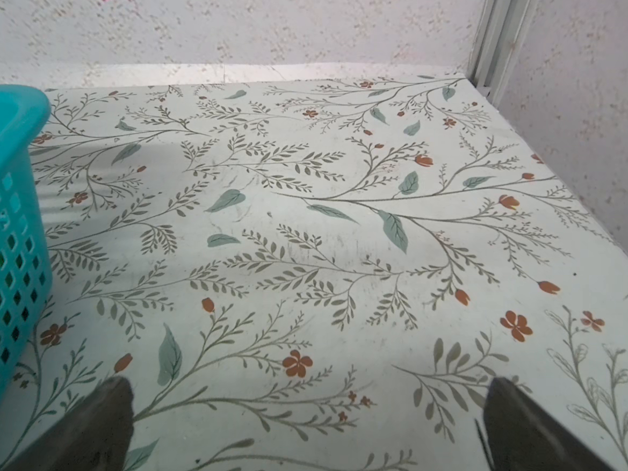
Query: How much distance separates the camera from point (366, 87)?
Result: 41.7 cm
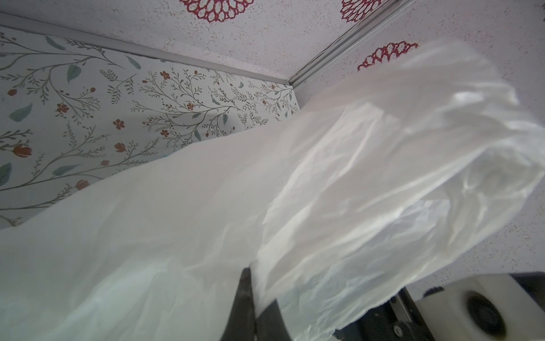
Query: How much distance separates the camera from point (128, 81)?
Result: 34.9 cm
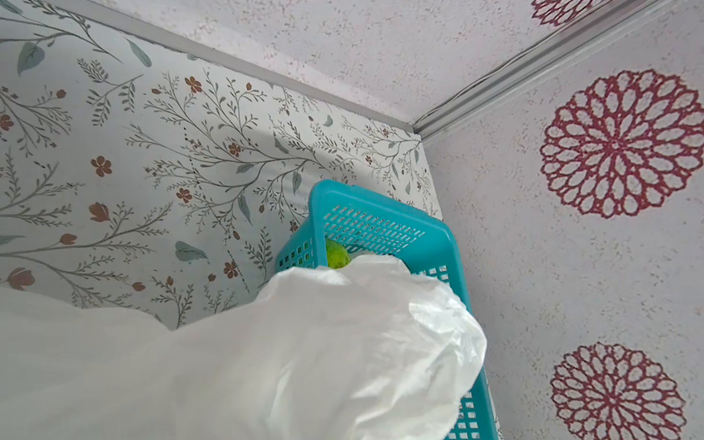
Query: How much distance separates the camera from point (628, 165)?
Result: 65.5 cm
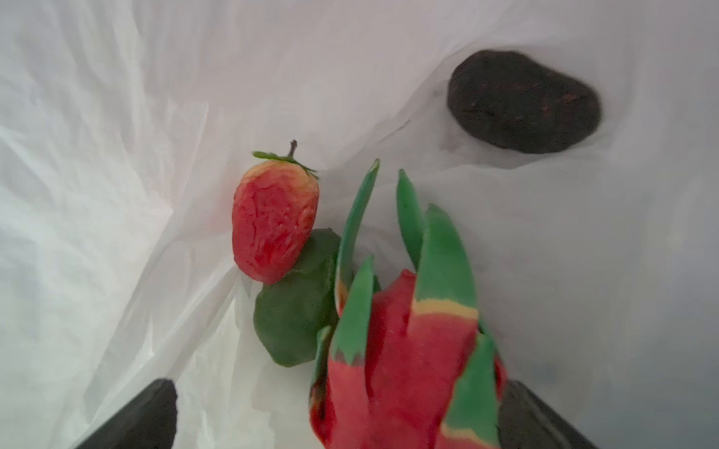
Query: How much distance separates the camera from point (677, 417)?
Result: 18.8 cm
